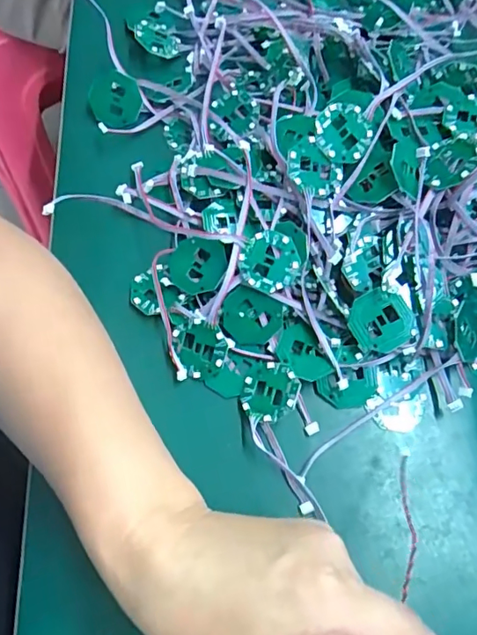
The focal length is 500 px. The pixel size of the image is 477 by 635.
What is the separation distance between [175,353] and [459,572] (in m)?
0.191

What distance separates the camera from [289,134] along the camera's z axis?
31.4 centimetres

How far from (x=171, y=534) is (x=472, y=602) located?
169mm

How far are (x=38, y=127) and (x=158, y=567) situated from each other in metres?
0.773

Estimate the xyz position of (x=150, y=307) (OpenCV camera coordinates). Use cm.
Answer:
(-5.3, -0.6, 30.2)

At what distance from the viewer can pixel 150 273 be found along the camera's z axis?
0.314 meters

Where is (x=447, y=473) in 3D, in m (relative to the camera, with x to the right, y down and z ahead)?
(0.115, 0.086, 0.278)

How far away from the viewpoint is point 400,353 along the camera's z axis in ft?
0.928

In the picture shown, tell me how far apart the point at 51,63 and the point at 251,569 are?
76.4cm

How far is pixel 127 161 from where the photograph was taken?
337 millimetres

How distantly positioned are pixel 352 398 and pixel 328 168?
13.5 centimetres

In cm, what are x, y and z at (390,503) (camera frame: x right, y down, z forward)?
(8.3, 10.2, 27.7)

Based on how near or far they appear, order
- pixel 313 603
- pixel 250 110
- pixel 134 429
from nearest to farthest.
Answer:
pixel 313 603
pixel 134 429
pixel 250 110

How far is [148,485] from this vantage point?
210 millimetres

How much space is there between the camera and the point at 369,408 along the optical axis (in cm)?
28.9

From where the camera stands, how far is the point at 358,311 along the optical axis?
28.5 cm

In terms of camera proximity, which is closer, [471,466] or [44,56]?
[471,466]

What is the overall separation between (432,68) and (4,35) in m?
0.575

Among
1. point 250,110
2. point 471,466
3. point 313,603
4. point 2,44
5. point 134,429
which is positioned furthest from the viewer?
point 2,44

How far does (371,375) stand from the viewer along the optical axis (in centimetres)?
29.1

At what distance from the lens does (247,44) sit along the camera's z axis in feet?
1.211

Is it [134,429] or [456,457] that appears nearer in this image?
[134,429]

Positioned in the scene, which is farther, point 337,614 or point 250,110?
point 250,110
